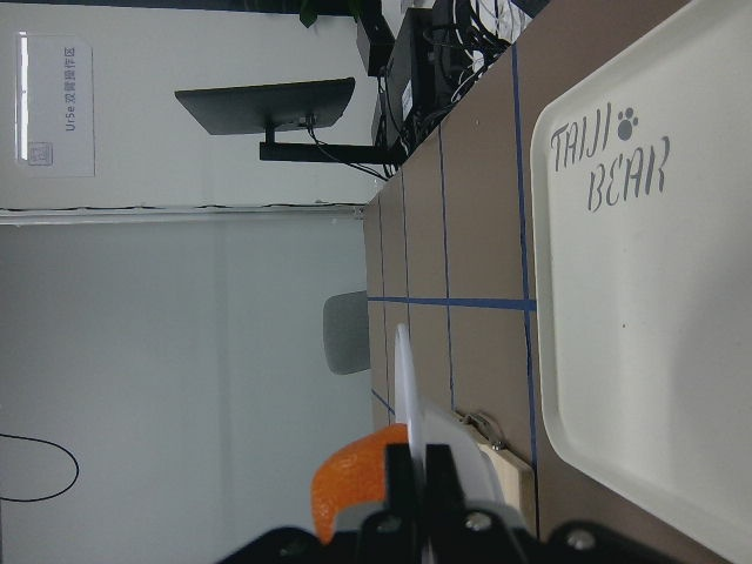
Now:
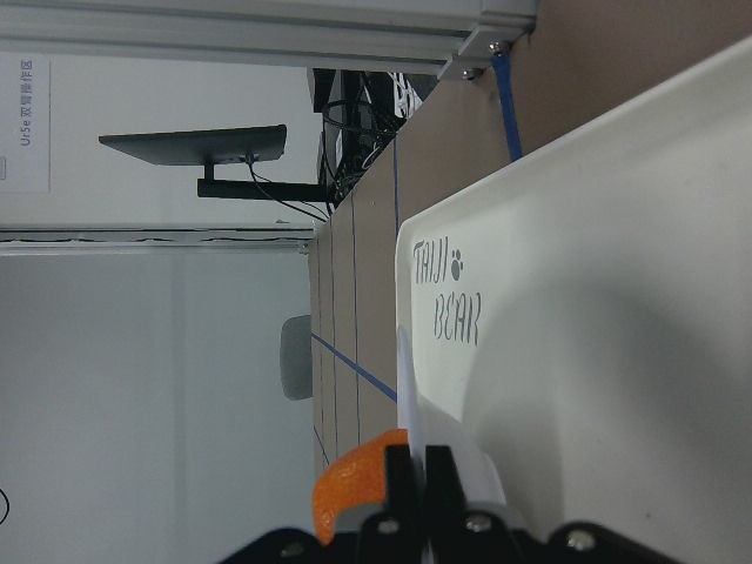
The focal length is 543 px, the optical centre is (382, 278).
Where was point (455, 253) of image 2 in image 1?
[624, 113]
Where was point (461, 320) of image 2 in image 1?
[635, 176]
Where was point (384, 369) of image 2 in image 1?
[497, 282]
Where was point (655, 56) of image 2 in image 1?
out of view
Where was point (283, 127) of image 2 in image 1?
[352, 80]
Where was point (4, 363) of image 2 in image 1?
[54, 344]
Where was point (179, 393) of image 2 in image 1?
[224, 371]
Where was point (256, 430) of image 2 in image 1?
[300, 408]
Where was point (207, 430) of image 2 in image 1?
[252, 408]
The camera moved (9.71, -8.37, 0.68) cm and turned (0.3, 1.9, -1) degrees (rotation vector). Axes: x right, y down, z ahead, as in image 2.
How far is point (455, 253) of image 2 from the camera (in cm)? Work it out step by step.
Match in image 1: (624, 113)
Lens distortion: small
Corrected for the turn = (624, 113) rotated by (-0.3, -1.9, 1) degrees = (605, 122)
Disparity in x = 605 - 455 = 150 px
Pixels from centre = 605 - 382 = 223 px
Depth = (focal length * move right - pixels from centre * move ahead) / disparity = (543 * 9.71 - 223 * 0.68) / 150 = (5272.53 - 151.64) / 150 = 5120.89 / 150 = 34.1 cm
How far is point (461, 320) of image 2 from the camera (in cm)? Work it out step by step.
Match in image 1: (635, 176)
Lens distortion: small
Corrected for the turn = (635, 176) rotated by (-0.3, -1.9, 1) degrees = (615, 185)
Disparity in x = 615 - 461 = 154 px
Pixels from centre = 615 - 382 = 233 px
Depth = (focal length * move right - pixels from centre * move ahead) / disparity = (543 * 9.71 - 233 * 0.68) / 154 = (5272.53 - 158.44) / 154 = 5114.09 / 154 = 33.2 cm
